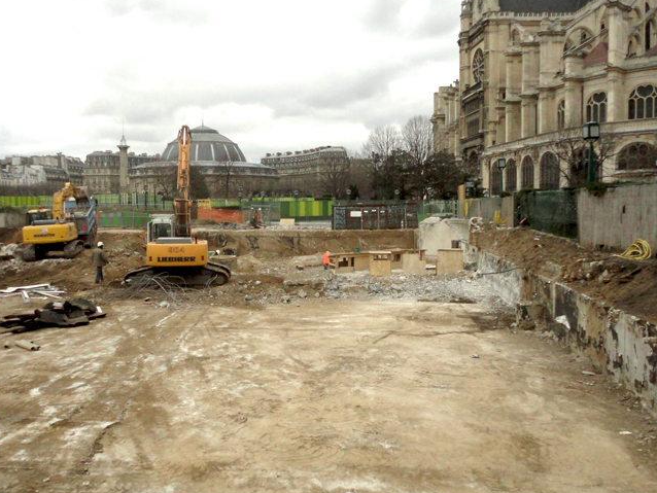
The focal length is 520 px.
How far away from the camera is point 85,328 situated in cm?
1319

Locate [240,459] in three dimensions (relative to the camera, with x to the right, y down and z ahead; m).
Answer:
(-1.07, 2.58, 6.35)

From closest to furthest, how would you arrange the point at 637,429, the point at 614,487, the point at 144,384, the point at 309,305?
1. the point at 614,487
2. the point at 637,429
3. the point at 144,384
4. the point at 309,305

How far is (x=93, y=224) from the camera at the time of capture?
27.8m

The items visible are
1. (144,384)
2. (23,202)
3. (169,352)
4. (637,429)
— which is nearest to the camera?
(637,429)

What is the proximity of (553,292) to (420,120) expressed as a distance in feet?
163

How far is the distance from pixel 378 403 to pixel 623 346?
4.01 metres

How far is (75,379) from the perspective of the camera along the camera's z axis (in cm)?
922

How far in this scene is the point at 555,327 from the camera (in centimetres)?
1198

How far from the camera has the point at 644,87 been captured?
3976 centimetres

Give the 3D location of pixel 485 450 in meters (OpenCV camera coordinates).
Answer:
(1.96, 2.55, 6.71)

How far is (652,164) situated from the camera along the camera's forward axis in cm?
3268

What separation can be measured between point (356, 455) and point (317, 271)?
1716 cm

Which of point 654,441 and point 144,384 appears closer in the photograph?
point 654,441

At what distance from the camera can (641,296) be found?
350 inches

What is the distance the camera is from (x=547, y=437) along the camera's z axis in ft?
23.3

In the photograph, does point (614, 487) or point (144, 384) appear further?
point (144, 384)

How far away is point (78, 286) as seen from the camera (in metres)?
19.0

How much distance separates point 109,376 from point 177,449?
3543 mm

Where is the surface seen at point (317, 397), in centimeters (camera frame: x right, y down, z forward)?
(-18, 244, 850)

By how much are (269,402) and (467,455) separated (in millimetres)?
3131

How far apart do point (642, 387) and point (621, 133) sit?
35587 mm

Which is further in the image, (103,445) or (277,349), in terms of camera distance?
(277,349)
